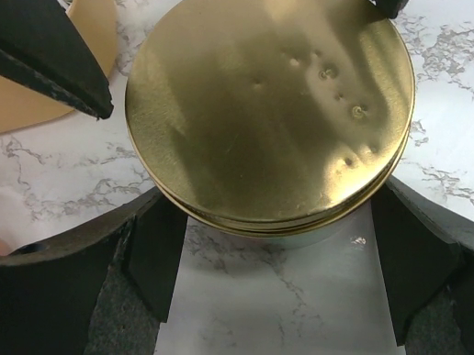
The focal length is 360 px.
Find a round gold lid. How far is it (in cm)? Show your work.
Position in the image: (270, 91)
Edges: (159, 184), (378, 13)
Apparent size = √((378 − 159)² + (184 − 13)²) = 278 px
Physical size ≈ 7.9 cm
Depth = focal length × physical size / apparent size = 360 × 7.9 / 278 = 10.2 cm
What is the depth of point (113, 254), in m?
0.080
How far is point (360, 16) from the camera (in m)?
0.107
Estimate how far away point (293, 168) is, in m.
0.091
